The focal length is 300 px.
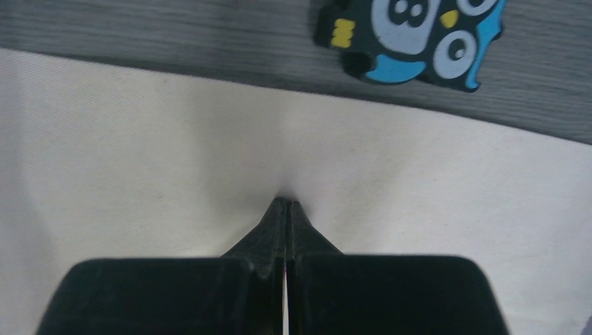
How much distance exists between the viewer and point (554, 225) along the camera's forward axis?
0.661ft

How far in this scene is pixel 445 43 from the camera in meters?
0.12

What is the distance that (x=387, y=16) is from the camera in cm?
10.9

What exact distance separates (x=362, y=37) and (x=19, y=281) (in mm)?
190

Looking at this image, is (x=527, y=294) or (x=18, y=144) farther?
(x=527, y=294)

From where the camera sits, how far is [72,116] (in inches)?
4.64

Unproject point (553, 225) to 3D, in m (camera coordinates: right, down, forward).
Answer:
(0.176, 0.036, 0.201)

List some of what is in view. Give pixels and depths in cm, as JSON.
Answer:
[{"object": "black-and-blue owl gadget", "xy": [412, 38], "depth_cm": 11.4}, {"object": "grey table", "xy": [139, 28], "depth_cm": 11.1}]

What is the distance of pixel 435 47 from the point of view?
117 millimetres

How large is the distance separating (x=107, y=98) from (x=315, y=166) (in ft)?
0.30

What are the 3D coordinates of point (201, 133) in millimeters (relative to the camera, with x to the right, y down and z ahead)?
(-39, -16, 131)

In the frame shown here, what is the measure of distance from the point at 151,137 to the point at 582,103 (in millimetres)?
221

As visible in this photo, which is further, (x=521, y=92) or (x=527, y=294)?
(x=527, y=294)

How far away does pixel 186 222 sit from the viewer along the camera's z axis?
14.7 centimetres

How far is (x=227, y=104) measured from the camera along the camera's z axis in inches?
5.02

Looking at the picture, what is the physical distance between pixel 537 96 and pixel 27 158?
240 mm

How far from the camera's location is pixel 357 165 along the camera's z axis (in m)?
0.15
